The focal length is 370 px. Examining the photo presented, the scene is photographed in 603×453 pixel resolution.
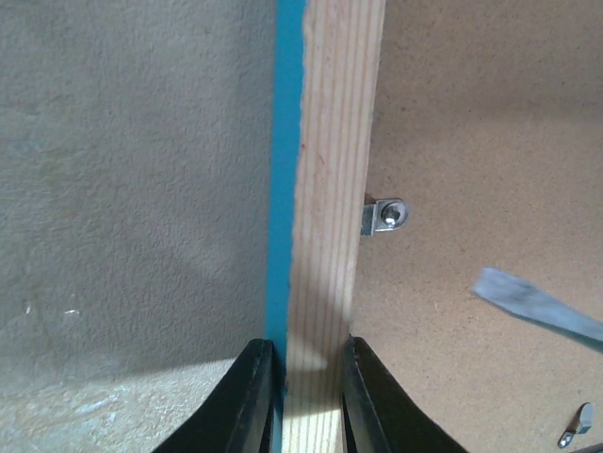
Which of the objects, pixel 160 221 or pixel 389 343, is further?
pixel 389 343

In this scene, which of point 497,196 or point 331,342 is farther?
point 497,196

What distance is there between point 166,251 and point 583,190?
121 mm

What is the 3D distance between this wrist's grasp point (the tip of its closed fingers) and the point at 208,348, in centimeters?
2.6

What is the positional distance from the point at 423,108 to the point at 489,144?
0.91 inches

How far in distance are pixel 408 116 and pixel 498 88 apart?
2.6 centimetres

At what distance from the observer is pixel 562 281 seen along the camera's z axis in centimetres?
12.0

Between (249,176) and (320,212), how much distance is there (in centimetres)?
2.3

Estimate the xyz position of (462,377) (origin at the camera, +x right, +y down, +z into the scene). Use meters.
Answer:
(0.052, 0.049, 0.119)

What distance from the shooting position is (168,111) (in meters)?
0.076

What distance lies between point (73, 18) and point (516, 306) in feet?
0.444

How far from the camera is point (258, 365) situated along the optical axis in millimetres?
76

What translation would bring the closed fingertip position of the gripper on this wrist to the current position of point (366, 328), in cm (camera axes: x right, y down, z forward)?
(1.6, -0.6, 0.6)

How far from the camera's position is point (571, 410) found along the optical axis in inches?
5.88

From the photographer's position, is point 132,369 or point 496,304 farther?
point 496,304

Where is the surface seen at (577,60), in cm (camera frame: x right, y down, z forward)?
(7.3, -4.4, 9.7)

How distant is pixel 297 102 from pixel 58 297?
6.7cm

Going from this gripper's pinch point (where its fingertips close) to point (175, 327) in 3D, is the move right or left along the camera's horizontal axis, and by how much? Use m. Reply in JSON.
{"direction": "left", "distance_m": 0.033}

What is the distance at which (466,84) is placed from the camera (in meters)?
0.086

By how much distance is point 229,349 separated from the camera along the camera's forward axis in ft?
0.324

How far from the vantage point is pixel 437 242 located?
9.8 cm

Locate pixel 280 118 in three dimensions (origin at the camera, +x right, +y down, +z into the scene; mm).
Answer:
(-5, -23, 77)

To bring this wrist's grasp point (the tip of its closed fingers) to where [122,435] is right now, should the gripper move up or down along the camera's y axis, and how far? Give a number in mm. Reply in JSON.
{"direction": "down", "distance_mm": 22}

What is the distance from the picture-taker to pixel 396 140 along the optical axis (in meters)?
0.085

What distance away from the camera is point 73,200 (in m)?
0.075
